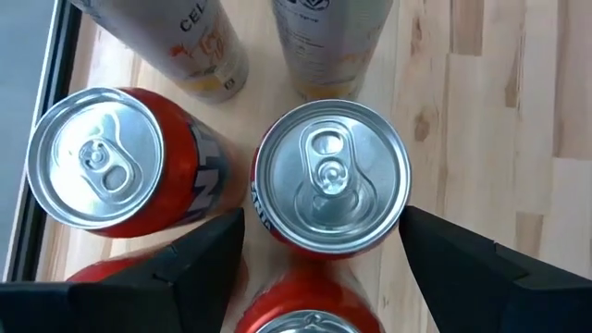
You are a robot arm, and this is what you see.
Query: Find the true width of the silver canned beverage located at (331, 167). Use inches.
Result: 2.1 in wide.
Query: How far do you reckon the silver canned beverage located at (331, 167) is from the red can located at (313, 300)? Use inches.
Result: 1.9 in or so.
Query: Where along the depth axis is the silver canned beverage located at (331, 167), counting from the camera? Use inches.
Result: The silver canned beverage located at (331, 167) sits about 4.1 in away.
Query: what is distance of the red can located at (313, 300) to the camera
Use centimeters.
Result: It's about 10.7 cm away.
